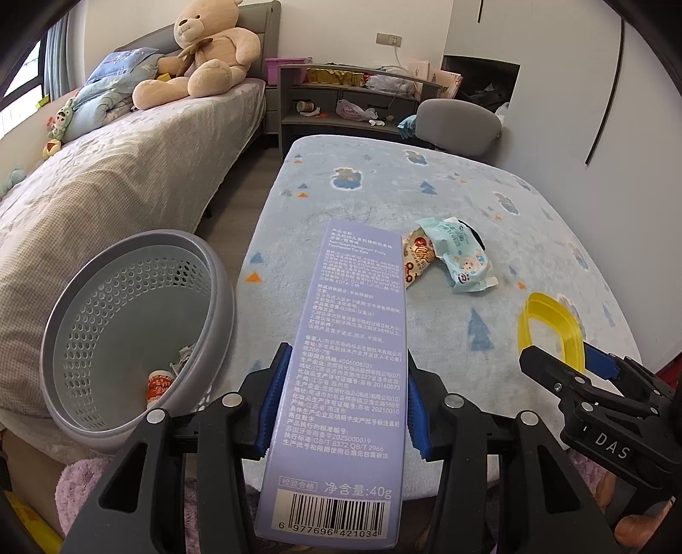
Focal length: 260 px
Checking the surface at (185,212) against the surface at (521,282), the farther from the camera turns out to be the surface at (185,212).
Straight-line distance, the surface at (185,212) to the surface at (496,358): 89.6 cm.
The camera sees the surface at (541,359) at a depth of 11.9 cm.
